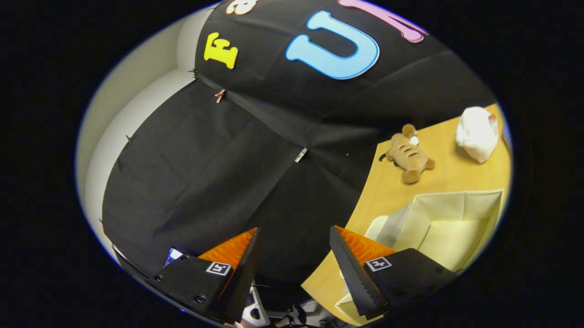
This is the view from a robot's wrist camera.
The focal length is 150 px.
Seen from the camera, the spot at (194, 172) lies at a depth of 67 centimetres.
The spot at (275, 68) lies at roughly 55 centimetres from the camera.
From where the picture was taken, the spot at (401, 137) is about 43 centimetres away.
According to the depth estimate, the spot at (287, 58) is 48 centimetres from the camera.
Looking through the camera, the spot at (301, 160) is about 89 centimetres away.
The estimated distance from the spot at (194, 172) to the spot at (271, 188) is 44 centimetres.
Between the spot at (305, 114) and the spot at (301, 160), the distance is 31 centimetres.
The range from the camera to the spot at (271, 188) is 78 centimetres.
